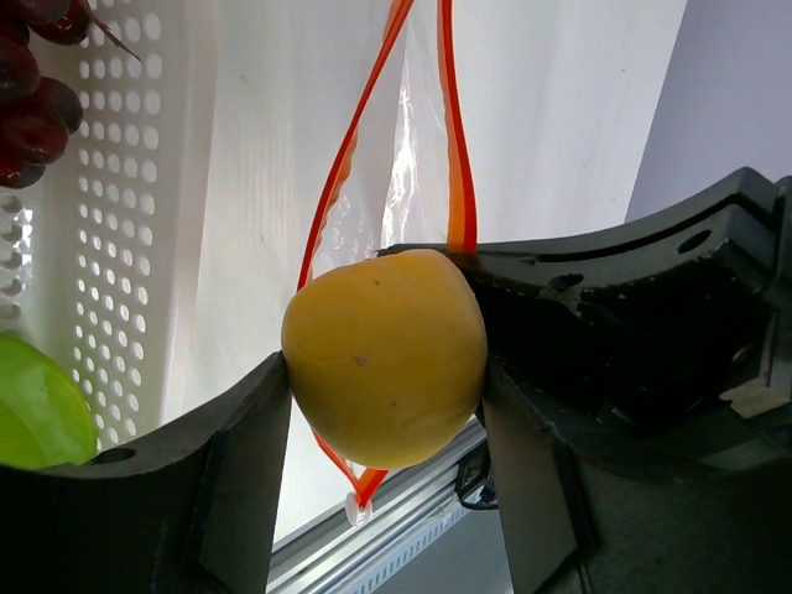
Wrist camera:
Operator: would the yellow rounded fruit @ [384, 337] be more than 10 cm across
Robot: No.
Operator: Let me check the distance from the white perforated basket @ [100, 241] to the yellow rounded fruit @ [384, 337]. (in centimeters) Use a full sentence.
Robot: The straight-line distance between the white perforated basket @ [100, 241] and the yellow rounded fruit @ [384, 337] is 14 cm.
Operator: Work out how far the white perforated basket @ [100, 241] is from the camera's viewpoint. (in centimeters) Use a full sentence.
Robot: From where the picture was taken, the white perforated basket @ [100, 241] is about 19 cm away.
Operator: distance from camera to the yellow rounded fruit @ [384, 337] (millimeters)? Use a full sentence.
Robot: Measured from the camera, the yellow rounded fruit @ [384, 337] is 120 mm away.
